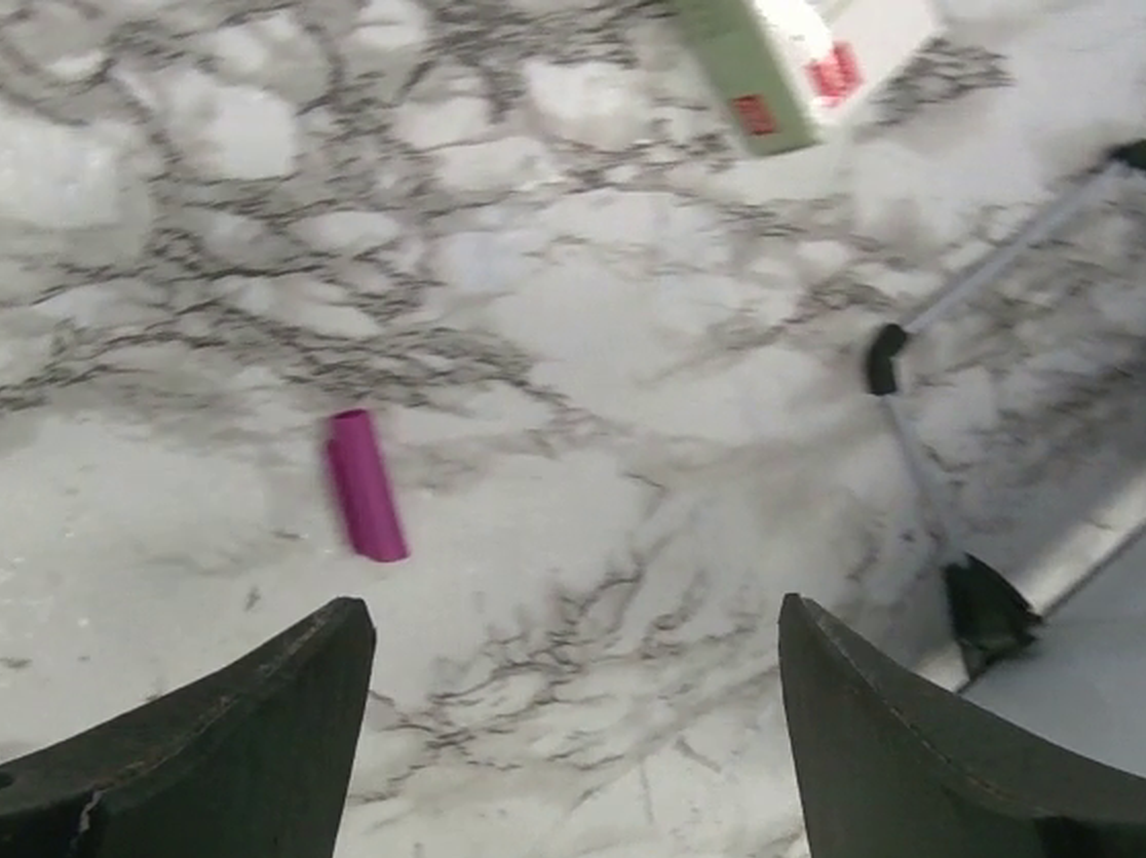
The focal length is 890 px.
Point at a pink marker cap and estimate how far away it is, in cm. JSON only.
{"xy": [350, 450], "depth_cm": 23.2}
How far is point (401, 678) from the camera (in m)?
0.264
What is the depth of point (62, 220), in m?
0.196
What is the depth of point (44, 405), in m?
0.203
